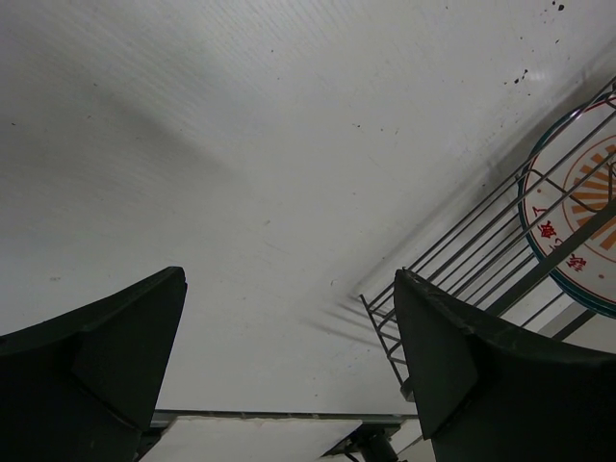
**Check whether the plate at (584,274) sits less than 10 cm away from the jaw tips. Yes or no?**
No

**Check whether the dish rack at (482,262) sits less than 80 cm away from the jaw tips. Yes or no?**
Yes

